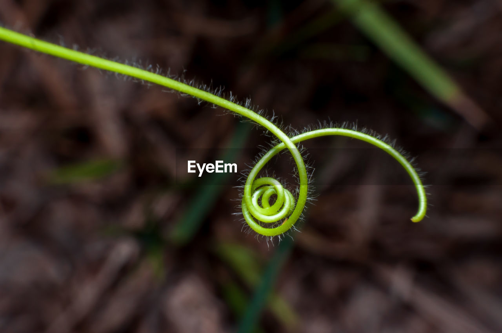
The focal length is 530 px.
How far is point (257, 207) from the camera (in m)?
0.07
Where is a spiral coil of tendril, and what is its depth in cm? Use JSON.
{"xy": [285, 196], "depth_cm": 7.4}
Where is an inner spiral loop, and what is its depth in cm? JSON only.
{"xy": [265, 199], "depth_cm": 7.6}
